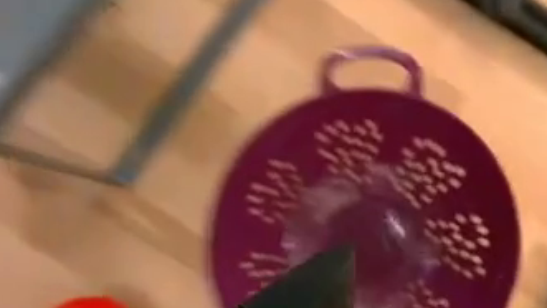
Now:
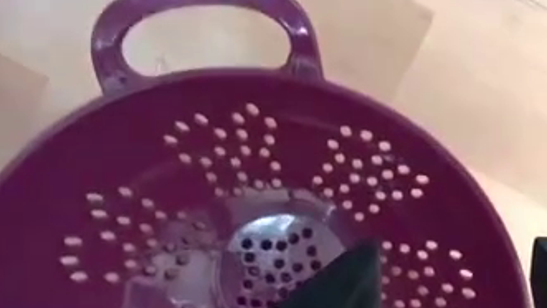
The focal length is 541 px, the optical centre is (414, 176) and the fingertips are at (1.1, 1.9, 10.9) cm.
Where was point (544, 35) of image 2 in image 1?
[529, 113]
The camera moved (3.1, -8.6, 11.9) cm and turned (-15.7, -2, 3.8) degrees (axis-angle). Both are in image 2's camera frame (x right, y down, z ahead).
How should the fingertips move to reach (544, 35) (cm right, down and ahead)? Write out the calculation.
In image 1: (529, 113)
Lens distortion: small
Corrected for the turn = (529, 113) rotated by (15.7, 2, -3.8) degrees = (549, -57)
Shift in y = -57 - 35 = -92 px
Pixels from centre = -57 - 176 = -233 px
Depth = (focal length × move down - pixels from centre × move ahead) / shift = (541 × (-8.6) - (-233) × 11.9) / (-92) = (-4652.6 - (-2772.7)) / (-92) = -1879.9 / (-92) = 20.4 cm
Right of the camera = (x - centre x) × depth / focal length = (544 - 414) × 20.4 / 541 = 4.9 cm
Down from the camera = (y - centre y) × depth / focal length = (35 - 176) × 20.4 / 541 = -5.3 cm
From the fingertips = (right, down, depth) - fingertips = (4.9, -5.3, 20.4) - (1.1, 1.9, 10.9) = (3.8, -7.2, 9.5) cm
Between the fingers? no
